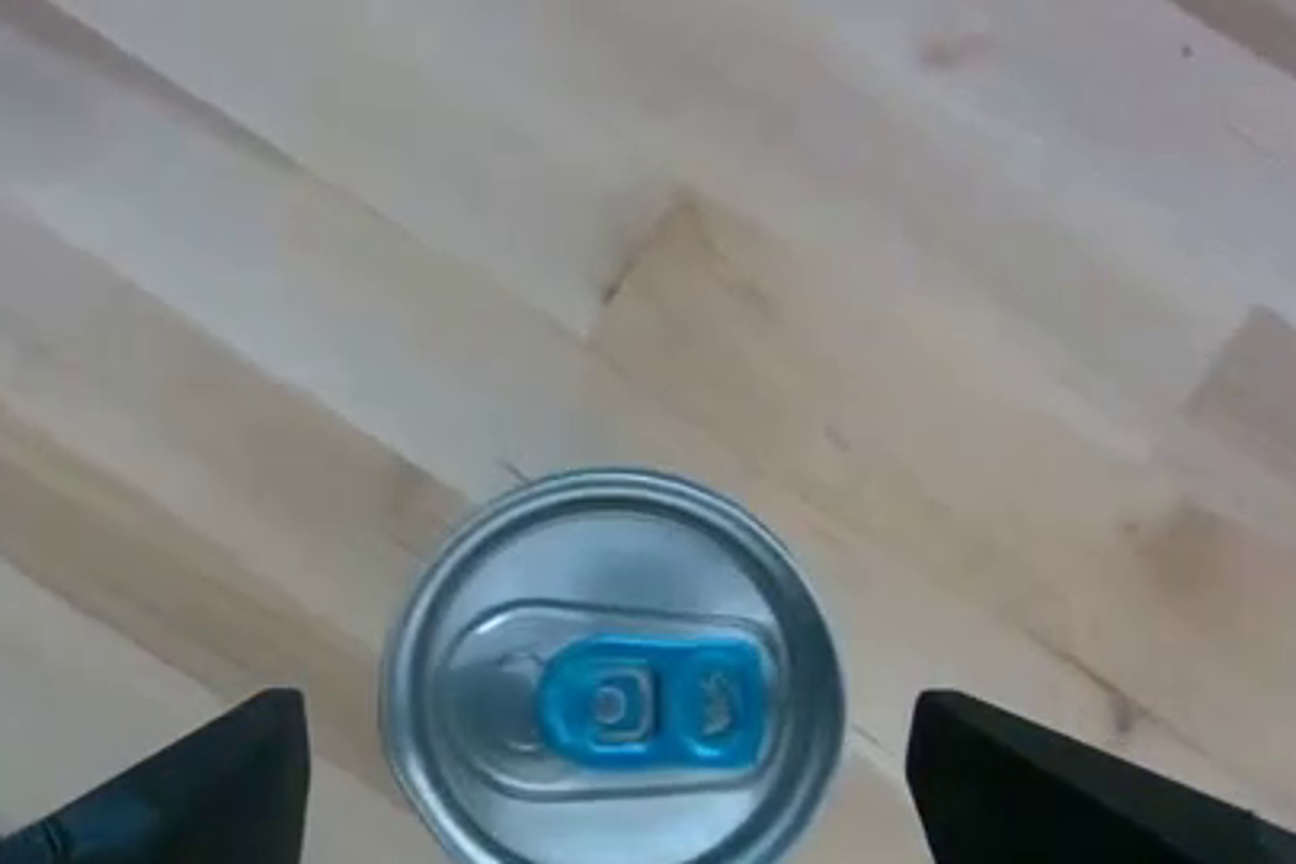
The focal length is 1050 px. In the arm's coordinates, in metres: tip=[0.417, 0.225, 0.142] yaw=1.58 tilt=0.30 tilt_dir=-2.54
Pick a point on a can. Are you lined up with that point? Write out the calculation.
Can: at (612, 673)
Going straight down, the gripper lands at: (648, 730)
Error right in the picture ≈ -0.004 m
Error up in the picture ≈ 0.006 m
Picture right, in the arm's axes = (cos(yaw), sin(yaw)) = (cos(1.58), sin(1.58)) = (-0.009, 1.000)
Picture up, in the arm's axes = (-sin(yaw), cos(yaw)) = (-1.000, -0.009)
Move = error right * picture right + error up * picture up = -0.004 * (-0.009, 1.000) + 0.006 * (-1.000, -0.009) = (-0.006, -0.004) m
Target = tip + move = (0.417, 0.225) + (-0.006, -0.004) = (0.411, 0.221) m
Length of the move = sqrt((-0.006)^2 + (-0.004)^2) = 0.007 m
Lined up (within 0.02 m)? 0.007 < 0.02, so yes
